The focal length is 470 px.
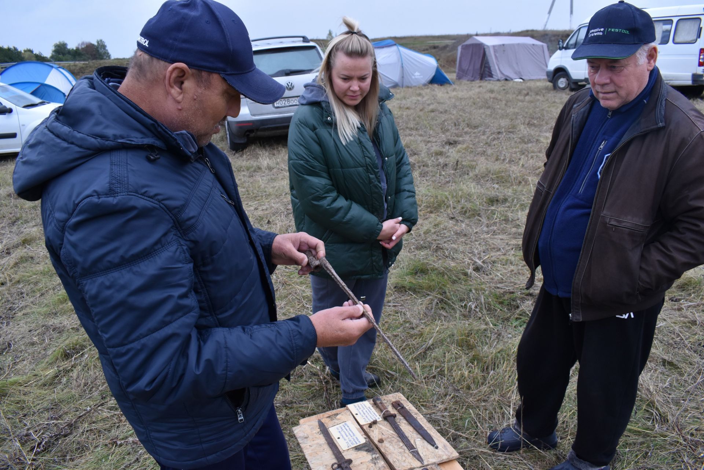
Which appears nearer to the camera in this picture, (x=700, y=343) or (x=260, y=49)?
(x=700, y=343)

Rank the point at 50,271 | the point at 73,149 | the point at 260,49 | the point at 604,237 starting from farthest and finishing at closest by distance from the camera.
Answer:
the point at 260,49
the point at 50,271
the point at 604,237
the point at 73,149

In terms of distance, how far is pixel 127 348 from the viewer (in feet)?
3.30

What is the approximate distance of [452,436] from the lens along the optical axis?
2.49 metres

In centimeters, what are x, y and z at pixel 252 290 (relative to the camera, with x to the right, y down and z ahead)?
(-29, 16, 137)

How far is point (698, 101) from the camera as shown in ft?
33.7

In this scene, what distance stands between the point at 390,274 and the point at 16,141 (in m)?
8.74

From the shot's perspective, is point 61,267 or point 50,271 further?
point 50,271

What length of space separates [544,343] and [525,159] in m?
4.87

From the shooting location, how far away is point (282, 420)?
2.68 m

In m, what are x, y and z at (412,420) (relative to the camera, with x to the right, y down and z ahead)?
(0.27, 0.83, 2.10)

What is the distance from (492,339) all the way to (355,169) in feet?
5.37

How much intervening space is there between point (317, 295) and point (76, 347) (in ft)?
6.51

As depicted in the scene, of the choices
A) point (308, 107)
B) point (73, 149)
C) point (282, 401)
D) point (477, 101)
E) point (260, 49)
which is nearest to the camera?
point (73, 149)

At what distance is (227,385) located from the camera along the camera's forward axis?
3.65ft

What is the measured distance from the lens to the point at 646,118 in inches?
64.7

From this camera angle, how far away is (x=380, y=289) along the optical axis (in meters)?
2.57

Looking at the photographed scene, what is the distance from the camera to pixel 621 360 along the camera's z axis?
6.13ft

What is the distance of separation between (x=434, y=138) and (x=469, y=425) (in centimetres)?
632

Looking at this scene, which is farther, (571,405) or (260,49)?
(260,49)

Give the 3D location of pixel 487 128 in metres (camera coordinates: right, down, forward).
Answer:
(2.51, -1.97, 8.65)

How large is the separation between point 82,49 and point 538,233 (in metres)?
38.0

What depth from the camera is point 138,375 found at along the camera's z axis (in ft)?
3.36
